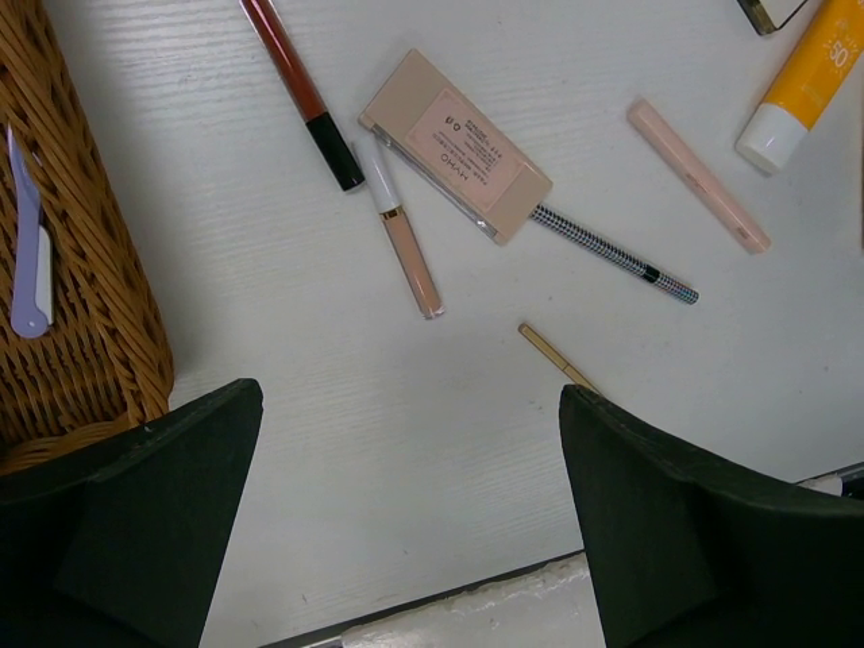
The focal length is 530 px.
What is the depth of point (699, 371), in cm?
36.0
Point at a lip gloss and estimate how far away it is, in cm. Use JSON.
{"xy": [367, 149], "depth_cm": 26.7}
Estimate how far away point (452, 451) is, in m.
0.336
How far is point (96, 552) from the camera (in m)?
0.077
